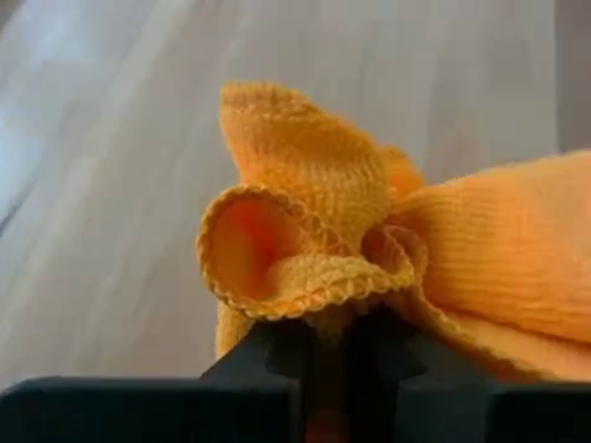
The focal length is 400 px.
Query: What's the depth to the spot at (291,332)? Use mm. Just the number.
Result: 71
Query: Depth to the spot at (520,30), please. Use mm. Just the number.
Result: 161
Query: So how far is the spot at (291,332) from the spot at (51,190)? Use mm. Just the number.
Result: 117
